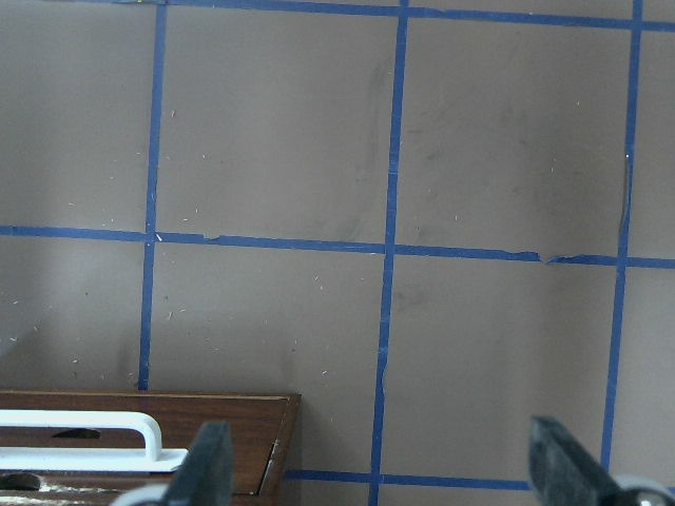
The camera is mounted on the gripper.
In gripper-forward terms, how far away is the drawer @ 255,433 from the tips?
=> About 9.5 inches.
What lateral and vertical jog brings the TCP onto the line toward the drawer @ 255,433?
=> 3.3 inches left, then 4.7 inches down.
